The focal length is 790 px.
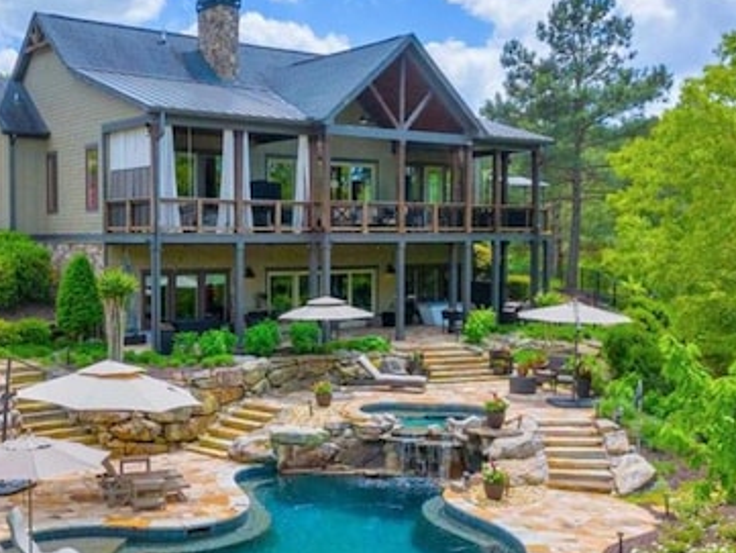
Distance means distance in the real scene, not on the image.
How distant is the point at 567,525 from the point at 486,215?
54.9 ft

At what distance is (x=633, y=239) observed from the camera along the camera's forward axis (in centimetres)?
2217

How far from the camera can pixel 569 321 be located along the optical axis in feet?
65.8

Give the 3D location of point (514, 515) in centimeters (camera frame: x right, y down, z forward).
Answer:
(238, 394, 1346)

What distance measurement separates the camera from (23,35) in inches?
997

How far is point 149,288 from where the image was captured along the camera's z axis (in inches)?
886

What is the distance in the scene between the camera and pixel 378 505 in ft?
48.2

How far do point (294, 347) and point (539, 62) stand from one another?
26168 millimetres

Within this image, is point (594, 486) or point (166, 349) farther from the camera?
point (166, 349)

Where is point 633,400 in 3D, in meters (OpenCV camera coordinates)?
(5.91, 2.81, 18.80)

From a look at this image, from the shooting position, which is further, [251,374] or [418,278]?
[418,278]

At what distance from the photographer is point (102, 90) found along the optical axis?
847 inches

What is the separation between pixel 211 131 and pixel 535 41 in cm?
2374

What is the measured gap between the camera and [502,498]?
46.7 feet

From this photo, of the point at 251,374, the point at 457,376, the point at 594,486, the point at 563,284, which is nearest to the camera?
the point at 594,486

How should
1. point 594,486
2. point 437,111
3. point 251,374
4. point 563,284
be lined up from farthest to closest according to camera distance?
1. point 563,284
2. point 437,111
3. point 251,374
4. point 594,486

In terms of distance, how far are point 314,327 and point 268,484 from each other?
23.5 feet

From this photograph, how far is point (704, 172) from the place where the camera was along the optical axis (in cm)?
1793

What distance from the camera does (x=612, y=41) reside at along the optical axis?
4100 cm

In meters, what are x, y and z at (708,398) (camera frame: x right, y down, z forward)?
(2.18, 0.79, 5.45)

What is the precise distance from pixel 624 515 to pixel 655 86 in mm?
30073

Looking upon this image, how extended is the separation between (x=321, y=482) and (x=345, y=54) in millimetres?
16231

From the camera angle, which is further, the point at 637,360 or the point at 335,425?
the point at 637,360
